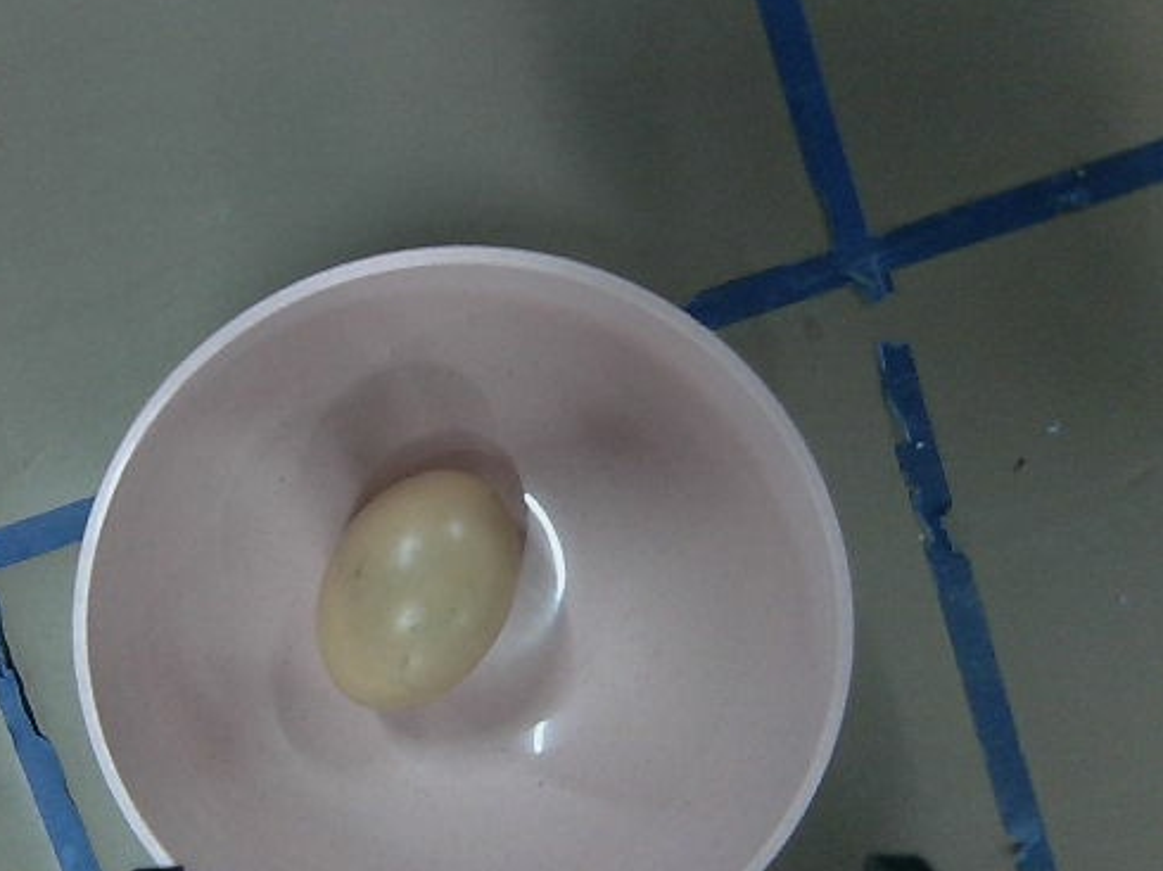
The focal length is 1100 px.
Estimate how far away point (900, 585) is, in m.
0.276
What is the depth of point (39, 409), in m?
0.275
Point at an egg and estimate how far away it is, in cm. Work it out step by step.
Location: (416, 594)
Edge pixels: (361, 703), (474, 476)
Size in the image = √((474 − 361)² + (703 − 476)²) = 254 px
Real size ≈ 5.7 cm
Distance from the camera = focal length × real size / size in the image = 1100 × 5.7 / 254 = 24.7 cm
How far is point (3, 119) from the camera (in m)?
0.267
